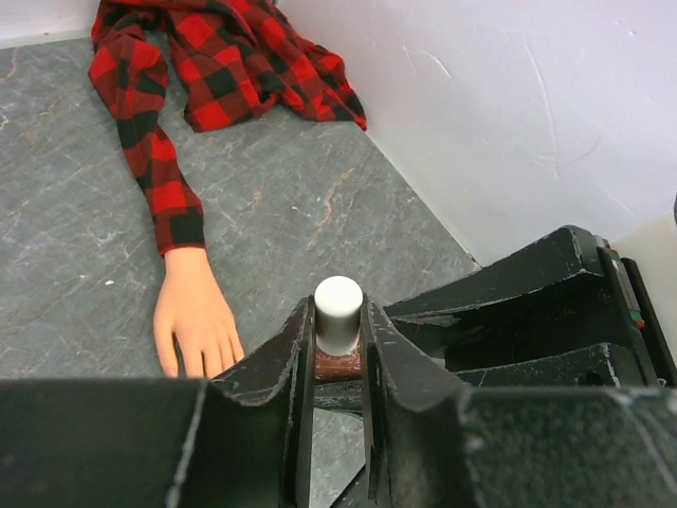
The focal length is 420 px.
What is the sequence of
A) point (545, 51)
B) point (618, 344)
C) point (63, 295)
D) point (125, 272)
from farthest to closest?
point (545, 51) → point (125, 272) → point (63, 295) → point (618, 344)

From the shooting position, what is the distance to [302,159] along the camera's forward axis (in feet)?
2.18

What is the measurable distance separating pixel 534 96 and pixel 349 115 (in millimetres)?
311

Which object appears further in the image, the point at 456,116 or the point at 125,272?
the point at 456,116

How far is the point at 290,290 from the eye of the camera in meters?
0.55

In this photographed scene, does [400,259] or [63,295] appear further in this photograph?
[400,259]

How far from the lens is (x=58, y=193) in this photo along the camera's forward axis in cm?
48.0

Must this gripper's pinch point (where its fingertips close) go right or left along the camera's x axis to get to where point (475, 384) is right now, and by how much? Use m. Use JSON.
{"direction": "right", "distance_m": 0.048}

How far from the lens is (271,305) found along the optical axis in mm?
533

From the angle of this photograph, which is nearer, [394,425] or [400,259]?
[394,425]

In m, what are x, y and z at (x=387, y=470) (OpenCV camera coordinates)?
(0.007, 0.037, 0.072)

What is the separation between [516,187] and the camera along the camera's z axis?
67.9 cm

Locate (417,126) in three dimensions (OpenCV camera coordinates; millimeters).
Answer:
(131, -233, 748)

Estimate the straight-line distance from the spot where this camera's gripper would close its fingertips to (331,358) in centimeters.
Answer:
2.2

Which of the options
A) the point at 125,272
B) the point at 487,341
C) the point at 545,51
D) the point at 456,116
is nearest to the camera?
the point at 487,341

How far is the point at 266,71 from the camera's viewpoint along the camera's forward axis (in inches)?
25.11

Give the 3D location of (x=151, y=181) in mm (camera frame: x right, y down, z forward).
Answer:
(-231, -89, 493)

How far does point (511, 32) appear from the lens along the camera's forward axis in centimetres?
57.6

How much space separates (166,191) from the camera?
0.49m

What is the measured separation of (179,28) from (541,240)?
646mm

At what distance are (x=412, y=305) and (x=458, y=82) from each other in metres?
0.59

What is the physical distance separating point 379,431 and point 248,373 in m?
0.03

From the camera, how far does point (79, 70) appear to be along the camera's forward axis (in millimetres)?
562

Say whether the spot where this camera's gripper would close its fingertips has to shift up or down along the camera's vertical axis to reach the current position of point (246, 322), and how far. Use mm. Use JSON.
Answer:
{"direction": "down", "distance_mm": 64}

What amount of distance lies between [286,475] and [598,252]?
0.419 ft

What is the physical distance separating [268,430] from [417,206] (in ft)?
2.29

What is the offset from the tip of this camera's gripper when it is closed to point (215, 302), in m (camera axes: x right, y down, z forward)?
(-0.145, 0.034, 0.321)
